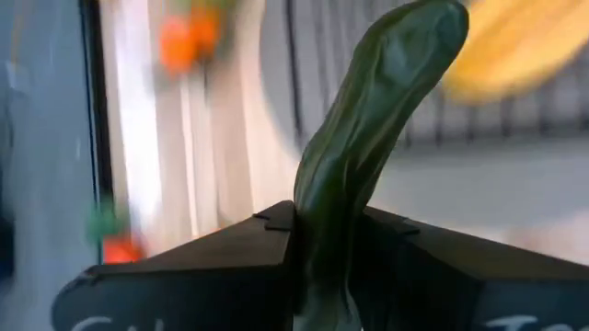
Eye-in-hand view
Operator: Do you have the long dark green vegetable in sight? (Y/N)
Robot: Y
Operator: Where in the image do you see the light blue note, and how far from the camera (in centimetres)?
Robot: No light blue note visible
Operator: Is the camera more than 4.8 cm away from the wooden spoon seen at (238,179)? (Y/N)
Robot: Not in the image
